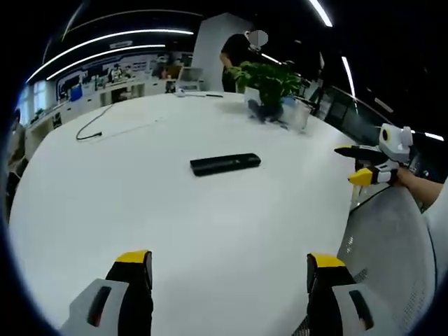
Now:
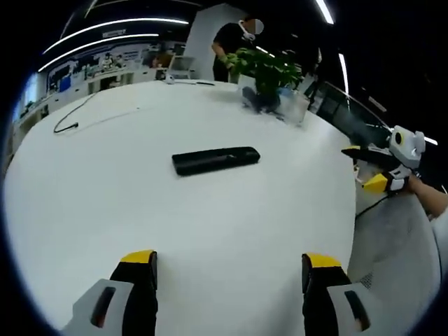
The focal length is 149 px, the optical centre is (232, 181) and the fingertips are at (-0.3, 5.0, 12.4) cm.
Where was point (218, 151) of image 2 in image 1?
[223, 158]
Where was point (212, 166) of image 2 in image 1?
[215, 170]
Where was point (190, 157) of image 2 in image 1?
[196, 164]
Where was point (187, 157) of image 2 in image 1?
[194, 164]
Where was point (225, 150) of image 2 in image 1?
[229, 156]
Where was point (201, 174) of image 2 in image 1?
[209, 176]
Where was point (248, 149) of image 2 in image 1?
[250, 155]
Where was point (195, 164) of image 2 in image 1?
[201, 169]
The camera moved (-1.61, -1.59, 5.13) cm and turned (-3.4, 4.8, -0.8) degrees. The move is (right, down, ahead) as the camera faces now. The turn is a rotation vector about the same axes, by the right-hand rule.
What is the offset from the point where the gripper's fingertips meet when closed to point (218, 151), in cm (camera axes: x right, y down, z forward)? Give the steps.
Same point in image 1: (223, 158)
Lens distortion: small
Corrected for the turn = (223, 158) rotated by (3.4, -4.8, 0.8) degrees = (211, 148)
Disparity in x = 211 - 218 = -7 px, too small to triangulate
Depth ≈ 24.1 cm
Right of the camera = (x - centre x) * depth / focal length = (218 - 232) * 24.1 / 149 = -2.3 cm
Down from the camera = (y - centre y) * depth / focal length = (151 - 181) * 24.1 / 149 = -4.9 cm
Offset = (right, down, depth) - fingertips = (-2.3, -4.9, 24.1) - (-0.3, 5.0, 12.4) = (-2.0, -9.9, 11.7) cm
Would the fingertips close on that exact spot? no
